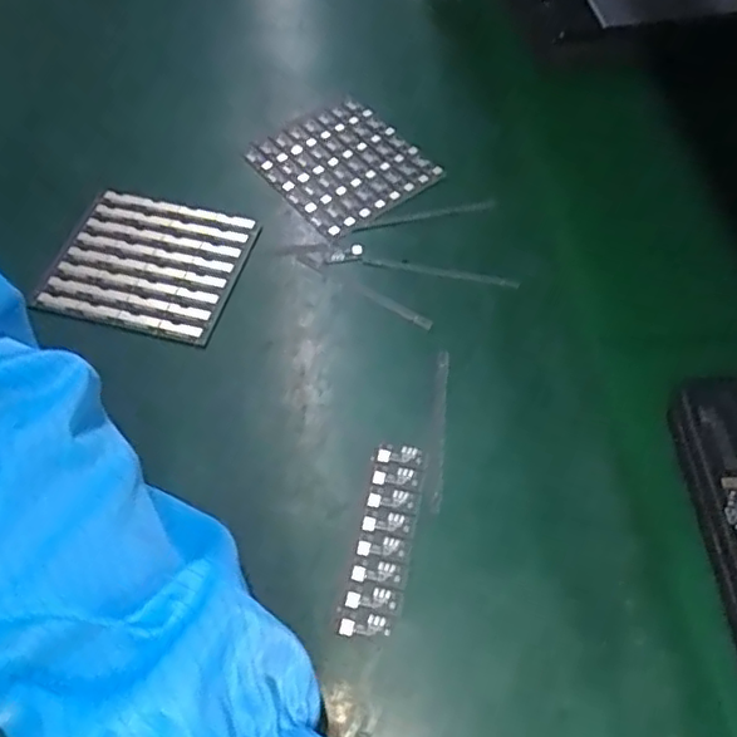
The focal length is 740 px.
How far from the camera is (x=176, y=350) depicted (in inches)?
16.38

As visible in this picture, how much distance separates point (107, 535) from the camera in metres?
0.285

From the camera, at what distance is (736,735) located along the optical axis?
30.9cm

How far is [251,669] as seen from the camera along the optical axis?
0.259 metres

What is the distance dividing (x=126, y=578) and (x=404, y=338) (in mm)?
201

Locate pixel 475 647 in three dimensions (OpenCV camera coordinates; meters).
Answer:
(0.047, 0.123, 0.330)

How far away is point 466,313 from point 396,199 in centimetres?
9.9

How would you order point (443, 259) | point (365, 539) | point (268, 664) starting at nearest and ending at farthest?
point (268, 664) → point (365, 539) → point (443, 259)

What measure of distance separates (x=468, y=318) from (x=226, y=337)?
13.9 cm

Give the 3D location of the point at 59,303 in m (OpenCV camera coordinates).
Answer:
(-0.179, -0.038, 0.432)

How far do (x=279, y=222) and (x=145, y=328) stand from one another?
0.110 metres

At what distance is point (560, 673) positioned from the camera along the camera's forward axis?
323 millimetres

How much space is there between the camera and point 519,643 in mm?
330

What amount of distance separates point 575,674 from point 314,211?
304 millimetres

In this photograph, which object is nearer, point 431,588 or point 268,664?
point 268,664

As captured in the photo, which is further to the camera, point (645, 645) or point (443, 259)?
point (443, 259)

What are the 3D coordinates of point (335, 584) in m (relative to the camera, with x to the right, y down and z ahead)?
(-0.015, 0.099, 0.343)

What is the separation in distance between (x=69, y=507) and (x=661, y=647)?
256mm

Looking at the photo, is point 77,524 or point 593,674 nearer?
point 77,524

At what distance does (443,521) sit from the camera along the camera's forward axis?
0.355 m

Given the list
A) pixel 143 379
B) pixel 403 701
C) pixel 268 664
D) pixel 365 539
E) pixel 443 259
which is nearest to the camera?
pixel 268 664

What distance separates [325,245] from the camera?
0.457 m

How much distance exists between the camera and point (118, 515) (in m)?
0.295
